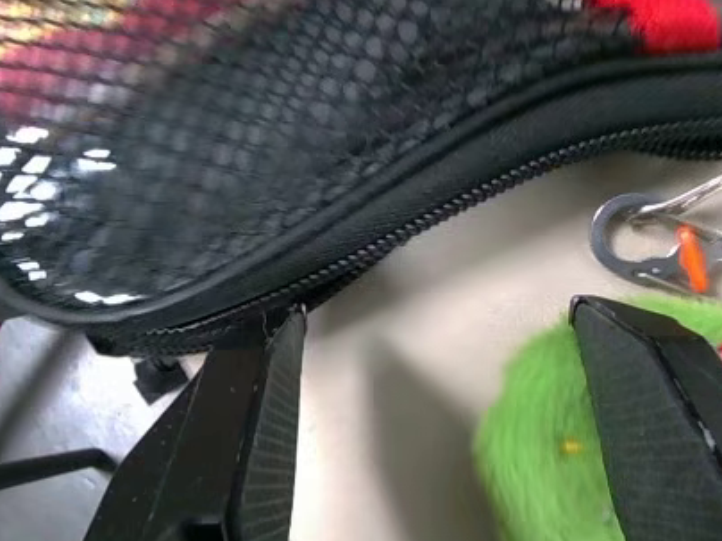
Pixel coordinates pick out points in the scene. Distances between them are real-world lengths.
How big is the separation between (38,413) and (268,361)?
3.068 ft

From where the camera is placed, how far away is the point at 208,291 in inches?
4.20

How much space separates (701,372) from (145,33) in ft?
0.30

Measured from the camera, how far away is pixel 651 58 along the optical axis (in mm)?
105

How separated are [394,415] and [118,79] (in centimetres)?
6.9

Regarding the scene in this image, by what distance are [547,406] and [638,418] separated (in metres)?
0.03

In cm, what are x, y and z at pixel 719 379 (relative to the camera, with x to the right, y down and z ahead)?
(3.9, 1.2, 7.6)

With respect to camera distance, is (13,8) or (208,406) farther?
(13,8)

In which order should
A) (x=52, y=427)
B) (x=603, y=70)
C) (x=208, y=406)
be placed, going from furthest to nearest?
1. (x=52, y=427)
2. (x=603, y=70)
3. (x=208, y=406)

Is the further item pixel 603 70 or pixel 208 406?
pixel 603 70

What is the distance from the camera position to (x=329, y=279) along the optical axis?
11.6cm

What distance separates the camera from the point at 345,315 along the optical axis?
0.12 m

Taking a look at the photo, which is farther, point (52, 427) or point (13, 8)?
point (52, 427)

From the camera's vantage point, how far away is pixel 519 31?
0.337 ft

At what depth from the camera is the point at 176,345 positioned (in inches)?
4.47

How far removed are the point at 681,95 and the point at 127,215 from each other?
8.7cm

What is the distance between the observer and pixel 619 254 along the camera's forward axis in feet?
0.38

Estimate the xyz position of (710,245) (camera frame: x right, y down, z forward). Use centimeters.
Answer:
(5.5, -0.4, 11.1)

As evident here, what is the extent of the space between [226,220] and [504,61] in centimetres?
4.8

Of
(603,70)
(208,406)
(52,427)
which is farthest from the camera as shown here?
(52,427)

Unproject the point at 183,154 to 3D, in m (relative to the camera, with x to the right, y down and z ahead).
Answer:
(-0.027, -0.018, 0.107)

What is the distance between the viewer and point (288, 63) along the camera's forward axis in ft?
0.35

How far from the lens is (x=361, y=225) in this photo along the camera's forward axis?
0.11 meters
